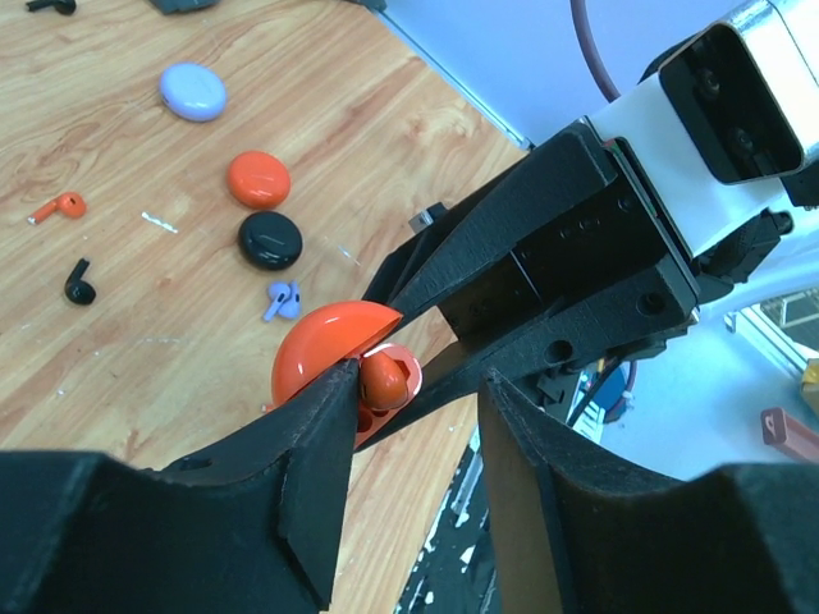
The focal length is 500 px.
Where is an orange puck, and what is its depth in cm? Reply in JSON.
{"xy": [257, 175], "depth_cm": 39.3}
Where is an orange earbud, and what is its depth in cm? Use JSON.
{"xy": [69, 204], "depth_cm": 32.6}
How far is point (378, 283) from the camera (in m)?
0.21
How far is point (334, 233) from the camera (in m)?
0.43
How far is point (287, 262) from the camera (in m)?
0.38
